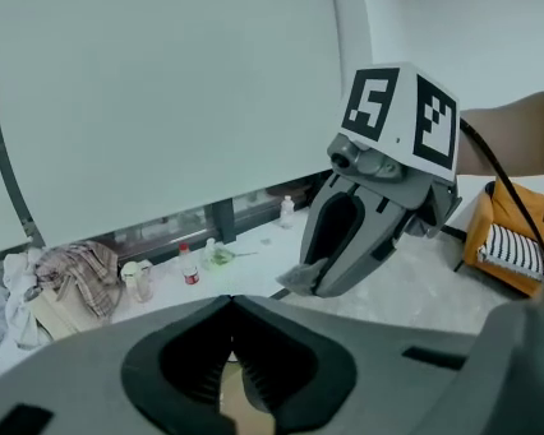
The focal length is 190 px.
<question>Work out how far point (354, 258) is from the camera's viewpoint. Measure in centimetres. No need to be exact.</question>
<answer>15 centimetres</answer>
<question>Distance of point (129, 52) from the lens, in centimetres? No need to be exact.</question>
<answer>40 centimetres</answer>
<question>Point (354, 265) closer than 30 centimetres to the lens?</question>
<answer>Yes</answer>
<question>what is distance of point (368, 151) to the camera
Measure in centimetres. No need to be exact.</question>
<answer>15 centimetres</answer>
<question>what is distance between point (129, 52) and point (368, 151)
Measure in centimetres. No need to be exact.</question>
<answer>79 centimetres</answer>
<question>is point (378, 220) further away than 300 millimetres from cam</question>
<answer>No</answer>
